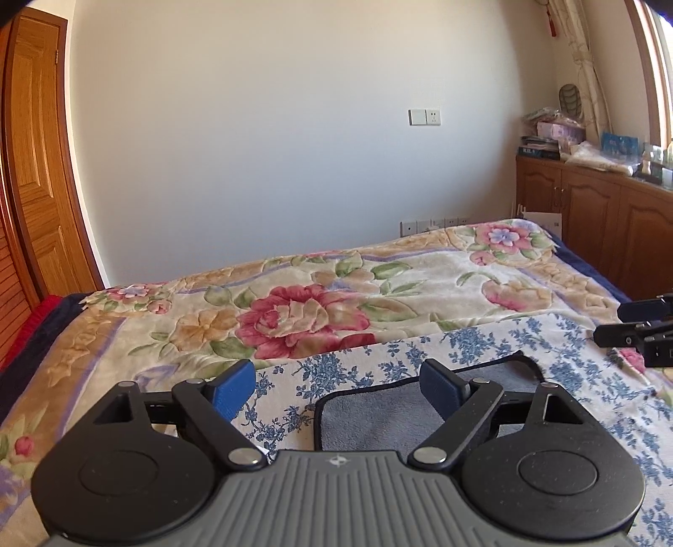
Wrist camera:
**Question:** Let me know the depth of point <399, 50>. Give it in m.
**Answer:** around 1.201m

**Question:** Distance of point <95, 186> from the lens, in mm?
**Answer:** around 1264mm

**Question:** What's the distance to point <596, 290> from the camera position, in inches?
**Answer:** around 21.4in

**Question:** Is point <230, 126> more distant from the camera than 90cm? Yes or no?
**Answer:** yes

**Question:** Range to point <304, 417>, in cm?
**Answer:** around 36.4cm

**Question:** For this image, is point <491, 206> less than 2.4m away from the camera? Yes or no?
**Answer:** yes

